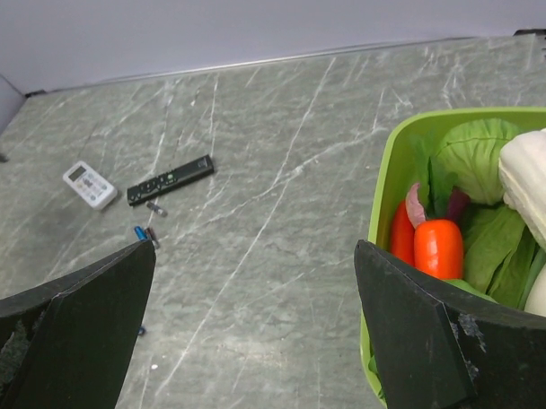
Moving straight along its axis, the tool tip reaches the level of the black remote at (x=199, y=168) after 33.4 cm.
The along-axis distance from the fingertips to the green basket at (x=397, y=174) works out to 22.5 cm.
The black remote lies to the gripper's left.
Relative to the end effector, the green basket falls on the right.
